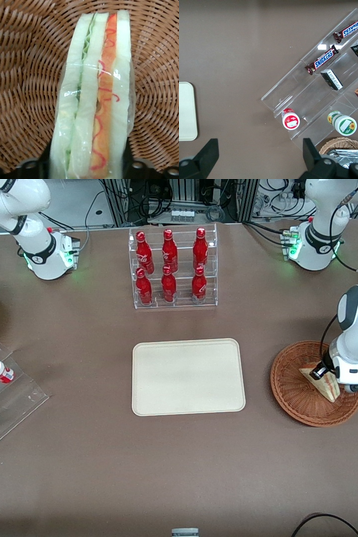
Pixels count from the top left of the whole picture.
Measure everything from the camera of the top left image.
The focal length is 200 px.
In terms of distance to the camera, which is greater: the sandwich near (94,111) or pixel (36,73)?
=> pixel (36,73)
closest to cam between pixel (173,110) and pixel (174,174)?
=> pixel (174,174)
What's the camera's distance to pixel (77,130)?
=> about 13.0 cm
